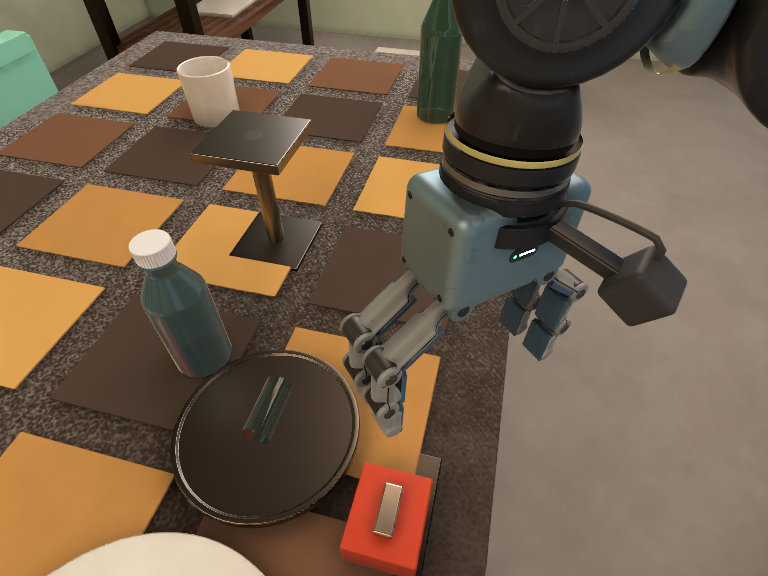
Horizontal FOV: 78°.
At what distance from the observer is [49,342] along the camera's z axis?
21.15 inches

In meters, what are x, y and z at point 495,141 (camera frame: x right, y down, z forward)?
(0.046, -0.060, 0.195)

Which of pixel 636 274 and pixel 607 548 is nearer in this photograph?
pixel 636 274

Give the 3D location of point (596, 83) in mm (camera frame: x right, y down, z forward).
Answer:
(1213, -1167, 2712)

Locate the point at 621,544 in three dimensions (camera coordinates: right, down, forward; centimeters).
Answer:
(54.3, 58.6, 108.6)

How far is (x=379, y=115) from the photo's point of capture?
90.4 cm

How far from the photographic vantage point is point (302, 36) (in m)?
2.947

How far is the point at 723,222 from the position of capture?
1.864 m

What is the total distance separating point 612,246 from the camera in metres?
1.773

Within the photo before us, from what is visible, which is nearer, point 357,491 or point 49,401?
point 357,491

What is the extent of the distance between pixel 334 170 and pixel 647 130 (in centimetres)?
218.1

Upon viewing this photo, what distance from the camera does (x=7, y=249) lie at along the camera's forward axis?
25.67 inches

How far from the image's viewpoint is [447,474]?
17.23 inches

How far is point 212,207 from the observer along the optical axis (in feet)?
2.312

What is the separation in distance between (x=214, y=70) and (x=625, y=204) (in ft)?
5.529

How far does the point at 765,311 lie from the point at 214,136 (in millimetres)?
1778

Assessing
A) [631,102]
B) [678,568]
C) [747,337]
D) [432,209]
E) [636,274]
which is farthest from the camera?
[631,102]

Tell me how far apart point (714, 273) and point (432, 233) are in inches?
72.39

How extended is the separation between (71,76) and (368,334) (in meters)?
3.402

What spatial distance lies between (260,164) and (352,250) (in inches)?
7.08

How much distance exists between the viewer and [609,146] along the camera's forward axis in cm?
225.1

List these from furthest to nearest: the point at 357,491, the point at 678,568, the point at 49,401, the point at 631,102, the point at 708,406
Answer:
1. the point at 631,102
2. the point at 708,406
3. the point at 678,568
4. the point at 49,401
5. the point at 357,491

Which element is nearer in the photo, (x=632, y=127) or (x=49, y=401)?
(x=49, y=401)
